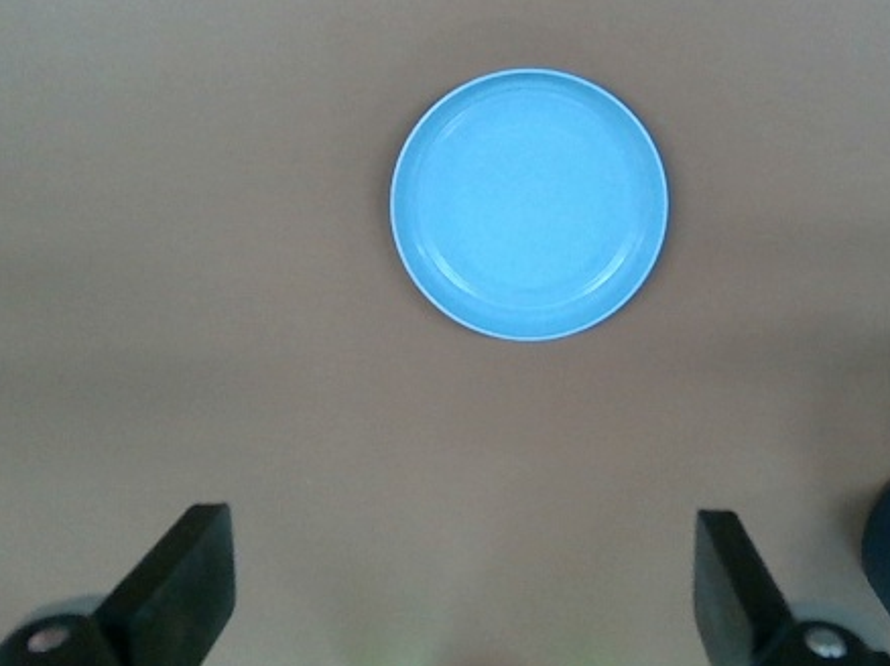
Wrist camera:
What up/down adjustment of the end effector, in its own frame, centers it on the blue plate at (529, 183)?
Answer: 2.1 inches up
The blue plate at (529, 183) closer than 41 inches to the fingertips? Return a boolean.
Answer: true
